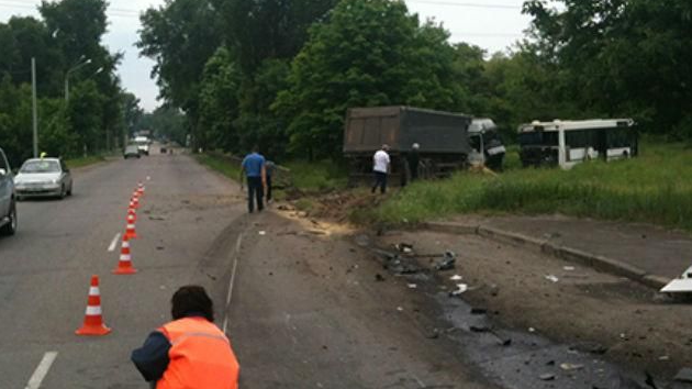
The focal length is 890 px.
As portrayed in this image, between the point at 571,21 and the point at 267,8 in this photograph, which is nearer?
the point at 571,21

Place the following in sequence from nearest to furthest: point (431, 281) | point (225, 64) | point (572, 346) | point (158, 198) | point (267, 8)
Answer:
point (572, 346), point (431, 281), point (158, 198), point (267, 8), point (225, 64)

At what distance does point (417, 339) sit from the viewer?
29.0ft

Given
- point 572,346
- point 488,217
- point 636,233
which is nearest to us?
point 572,346

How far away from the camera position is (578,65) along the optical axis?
58.7 ft

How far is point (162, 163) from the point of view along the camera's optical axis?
7613 cm

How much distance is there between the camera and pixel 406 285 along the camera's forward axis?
1219 centimetres

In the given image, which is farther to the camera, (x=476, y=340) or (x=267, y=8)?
(x=267, y=8)

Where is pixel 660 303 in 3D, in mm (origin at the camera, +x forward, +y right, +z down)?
(10069, 3557, 1236)

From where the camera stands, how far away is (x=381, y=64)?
40.1 m

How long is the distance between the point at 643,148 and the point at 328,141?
74.8 ft

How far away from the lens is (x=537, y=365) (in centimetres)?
775

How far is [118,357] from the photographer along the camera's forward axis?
7.96 metres

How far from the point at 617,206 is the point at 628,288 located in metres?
7.33

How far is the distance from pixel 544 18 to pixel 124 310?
11843mm

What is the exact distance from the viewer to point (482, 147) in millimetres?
45296

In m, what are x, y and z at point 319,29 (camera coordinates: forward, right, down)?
(43.96, -1.34, -8.19)

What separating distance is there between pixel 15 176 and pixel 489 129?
81.0 feet

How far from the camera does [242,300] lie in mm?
10877

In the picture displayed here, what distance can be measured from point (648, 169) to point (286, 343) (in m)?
26.3

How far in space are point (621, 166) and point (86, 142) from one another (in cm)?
5595

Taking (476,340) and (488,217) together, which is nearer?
(476,340)

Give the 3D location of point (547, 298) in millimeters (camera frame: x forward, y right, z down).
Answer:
(10563, 2395, 1234)
